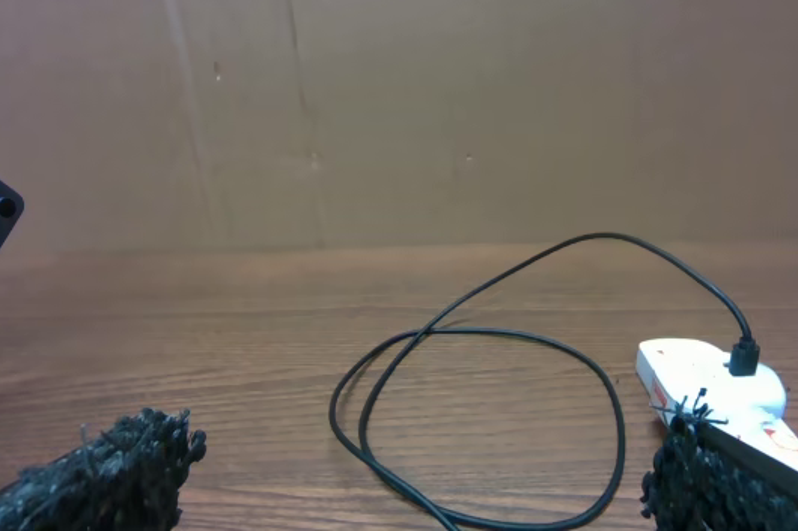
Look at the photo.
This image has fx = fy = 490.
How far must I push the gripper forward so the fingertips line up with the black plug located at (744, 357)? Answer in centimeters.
16.6 centimeters

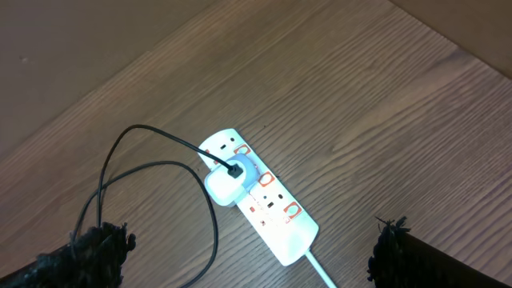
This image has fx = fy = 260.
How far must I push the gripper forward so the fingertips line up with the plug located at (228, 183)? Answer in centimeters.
20.4 centimeters

